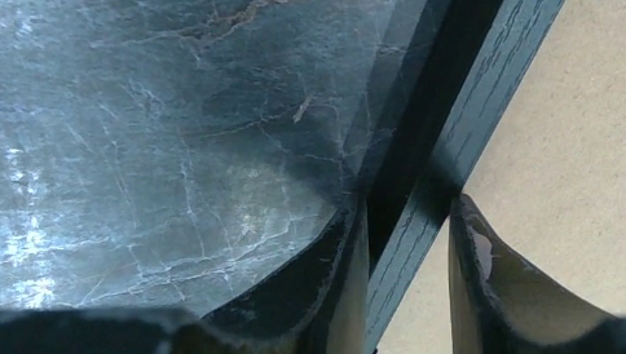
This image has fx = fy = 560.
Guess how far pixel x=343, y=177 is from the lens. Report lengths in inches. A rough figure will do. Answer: 6 in.
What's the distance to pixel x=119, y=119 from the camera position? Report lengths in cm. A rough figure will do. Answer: Its depth is about 11 cm.
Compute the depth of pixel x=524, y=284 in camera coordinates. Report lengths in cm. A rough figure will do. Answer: Somewhere near 8 cm.
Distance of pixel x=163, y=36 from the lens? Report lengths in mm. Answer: It's roughly 103 mm from the lens.
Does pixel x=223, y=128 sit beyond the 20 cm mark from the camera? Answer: No.
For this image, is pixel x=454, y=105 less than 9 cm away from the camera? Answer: No.
